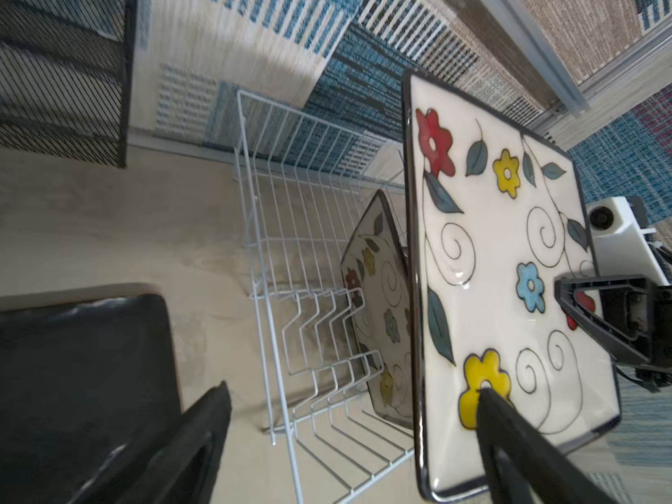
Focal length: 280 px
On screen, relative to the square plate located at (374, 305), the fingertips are lower.
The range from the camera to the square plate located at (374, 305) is 14.3 inches.
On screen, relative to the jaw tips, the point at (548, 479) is lower.
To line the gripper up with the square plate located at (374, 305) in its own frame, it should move 1.3 inches to the right and 5.6 inches down.
